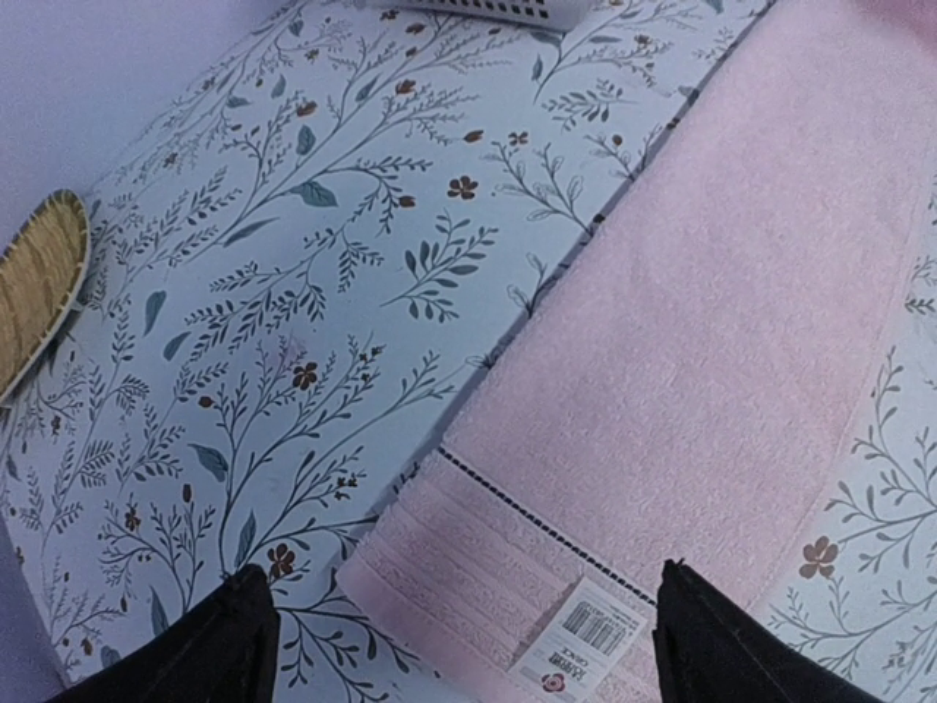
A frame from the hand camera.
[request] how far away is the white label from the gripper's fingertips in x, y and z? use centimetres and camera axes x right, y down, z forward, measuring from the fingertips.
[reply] 4.7, 6.1, 7.2
